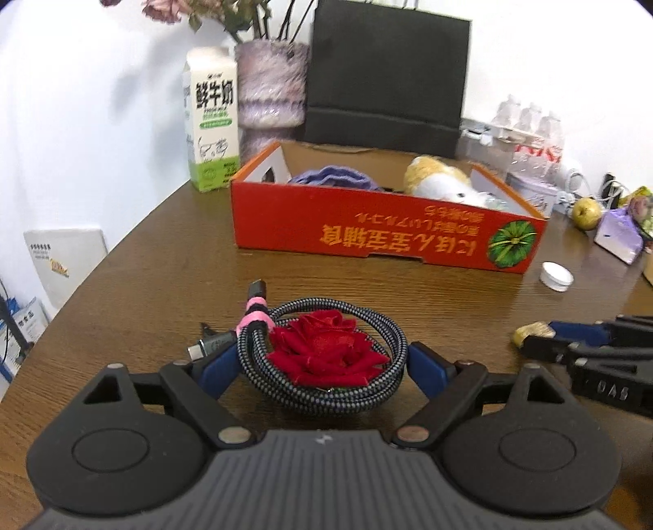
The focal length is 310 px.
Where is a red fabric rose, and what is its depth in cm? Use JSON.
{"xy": [320, 350], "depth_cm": 13.7}
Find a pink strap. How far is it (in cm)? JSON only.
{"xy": [257, 315], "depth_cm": 15.0}
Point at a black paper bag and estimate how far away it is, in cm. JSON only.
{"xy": [388, 70], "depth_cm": 39.0}
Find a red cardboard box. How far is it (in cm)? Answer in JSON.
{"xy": [277, 214], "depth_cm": 27.2}
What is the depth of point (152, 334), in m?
0.194
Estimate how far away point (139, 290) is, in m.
0.234
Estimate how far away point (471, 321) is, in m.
0.227
